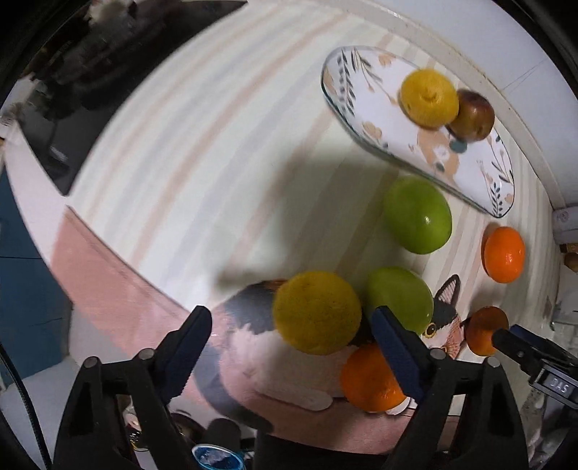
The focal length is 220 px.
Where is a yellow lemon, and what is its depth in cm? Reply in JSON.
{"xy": [316, 307], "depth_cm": 12.4}
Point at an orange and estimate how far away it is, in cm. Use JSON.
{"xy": [370, 385], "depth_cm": 12.9}
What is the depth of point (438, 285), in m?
0.182
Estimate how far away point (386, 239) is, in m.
0.180
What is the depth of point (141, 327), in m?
0.160
